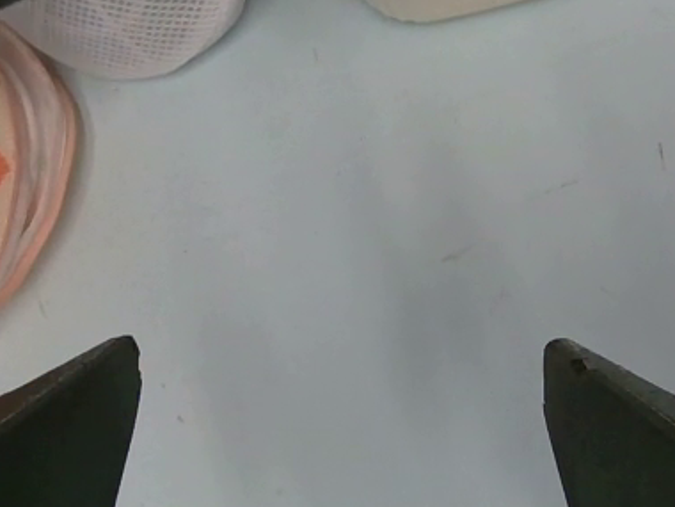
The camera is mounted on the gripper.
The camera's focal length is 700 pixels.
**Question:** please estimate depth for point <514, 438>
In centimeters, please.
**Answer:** 31.3 cm

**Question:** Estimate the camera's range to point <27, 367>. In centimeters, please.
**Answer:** 39.7 cm

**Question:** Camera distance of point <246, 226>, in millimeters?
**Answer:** 366 mm

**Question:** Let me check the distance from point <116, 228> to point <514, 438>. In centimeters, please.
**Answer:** 24.0 cm

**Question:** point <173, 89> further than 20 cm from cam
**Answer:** yes

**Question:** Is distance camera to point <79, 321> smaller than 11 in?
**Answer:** no

